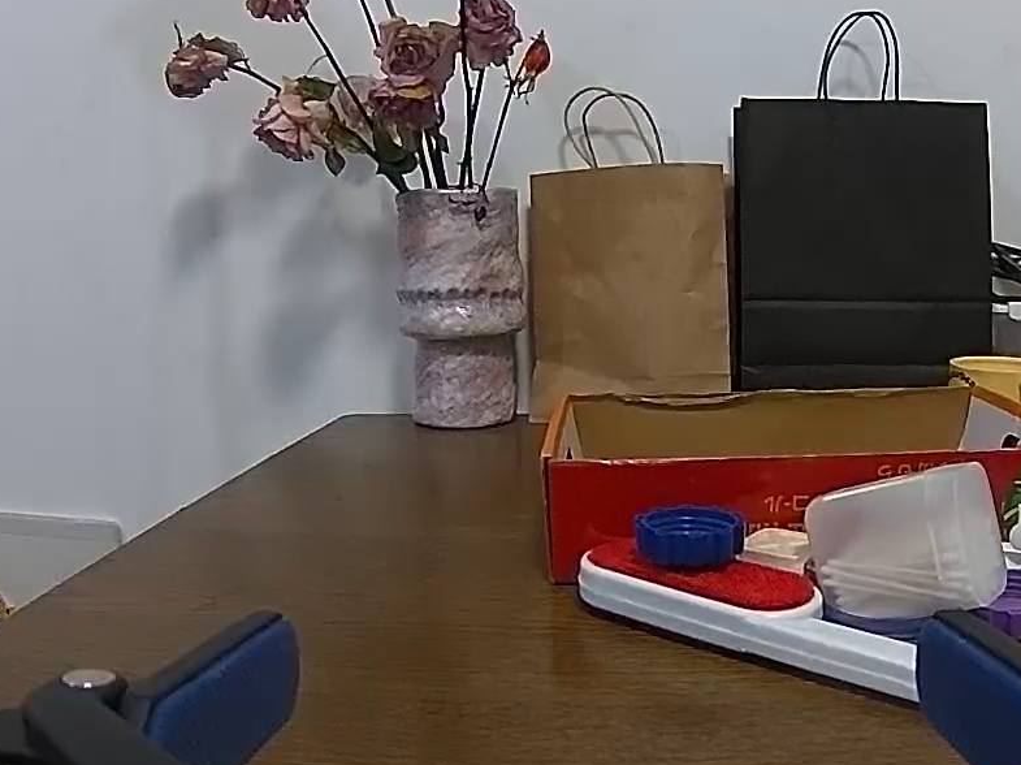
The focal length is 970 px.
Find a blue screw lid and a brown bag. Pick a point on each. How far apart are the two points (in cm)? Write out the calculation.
Blue screw lid: at (676, 536), depth ≈ 45.2 cm
Brown bag: at (626, 242), depth ≈ 97.4 cm
Gap across the image ≈ 21.3 cm
Depth gap = 97.4 - 45.2 = 52.2 cm
Total distance = sqrt(gap across the image^2 + depth gap^2) = sqrt(21.3^2 + 52.2^2) = 56.4 cm
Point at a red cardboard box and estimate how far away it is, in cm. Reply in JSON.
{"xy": [770, 478], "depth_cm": 51.5}
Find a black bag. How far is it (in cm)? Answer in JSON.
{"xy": [864, 202], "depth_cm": 90.2}
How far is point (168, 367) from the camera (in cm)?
109.7
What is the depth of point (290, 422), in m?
1.096
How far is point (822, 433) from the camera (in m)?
0.741
